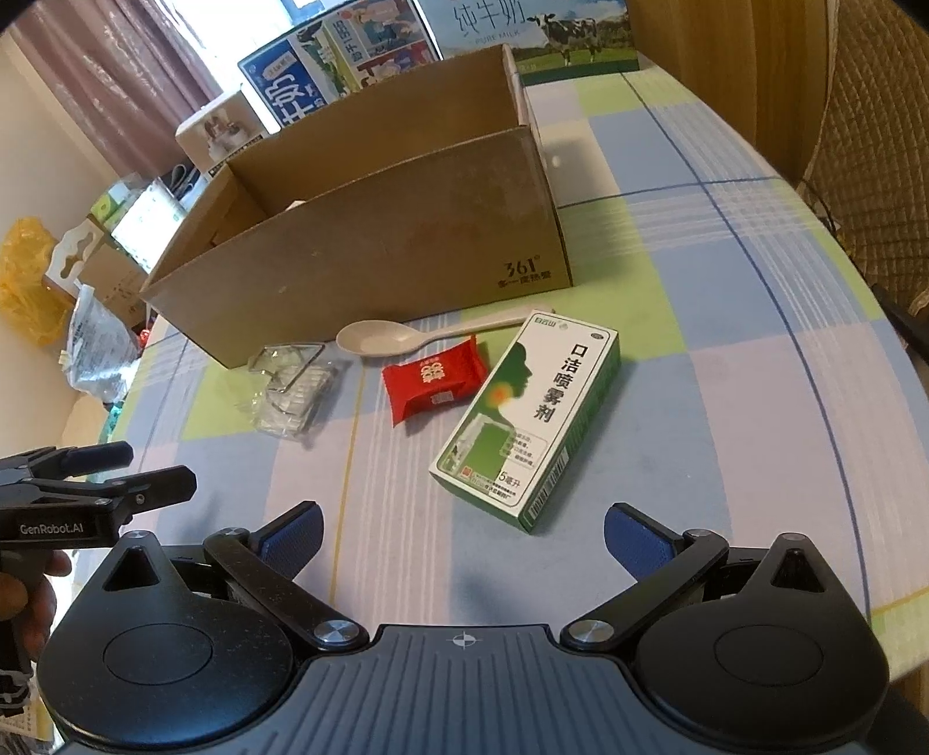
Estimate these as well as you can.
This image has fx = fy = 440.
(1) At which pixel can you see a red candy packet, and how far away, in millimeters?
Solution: (x=436, y=380), 259 mm
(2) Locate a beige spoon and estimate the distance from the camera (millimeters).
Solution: (x=407, y=337), 312 mm
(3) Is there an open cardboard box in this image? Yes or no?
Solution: Yes
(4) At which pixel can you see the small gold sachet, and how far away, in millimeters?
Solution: There isn't a small gold sachet in this view.
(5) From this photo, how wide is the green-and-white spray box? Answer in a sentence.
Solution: Measured across, the green-and-white spray box comes to 59 mm.
